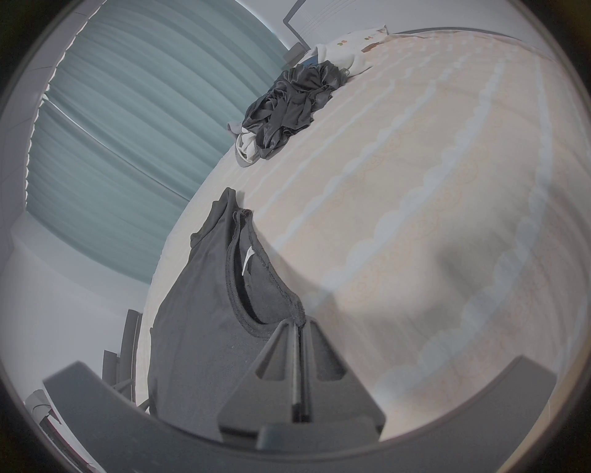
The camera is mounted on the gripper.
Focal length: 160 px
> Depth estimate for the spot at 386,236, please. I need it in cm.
About 10.2cm.
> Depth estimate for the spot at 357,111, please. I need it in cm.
About 20.0cm.
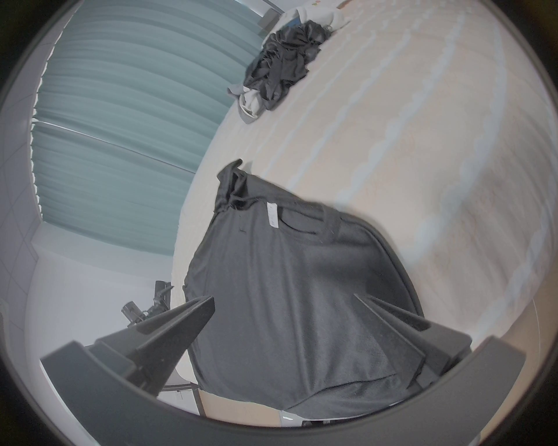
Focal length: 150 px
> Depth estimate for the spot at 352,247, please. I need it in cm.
About 11.8cm.
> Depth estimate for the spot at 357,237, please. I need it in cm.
About 11.7cm.
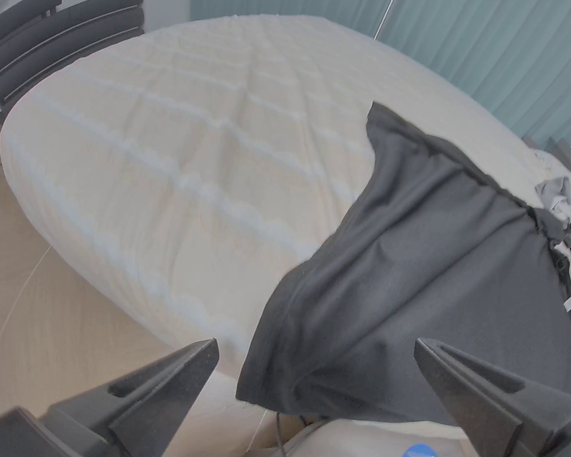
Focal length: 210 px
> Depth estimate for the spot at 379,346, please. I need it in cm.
About 12.7cm.
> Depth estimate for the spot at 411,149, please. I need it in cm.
About 24.3cm.
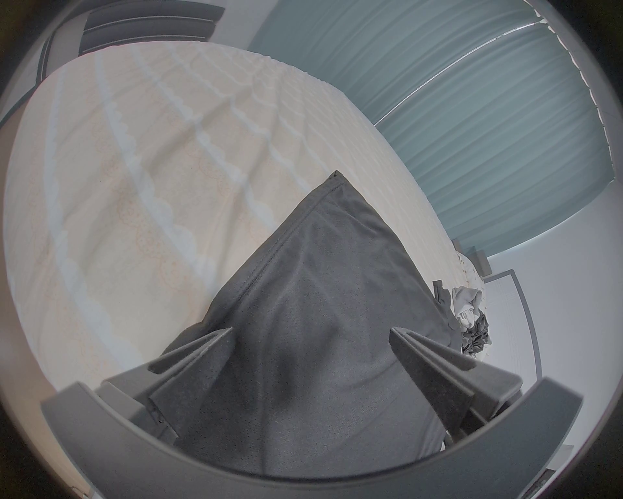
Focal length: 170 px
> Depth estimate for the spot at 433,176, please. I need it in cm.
About 119.4cm.
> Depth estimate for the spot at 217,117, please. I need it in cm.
About 15.3cm.
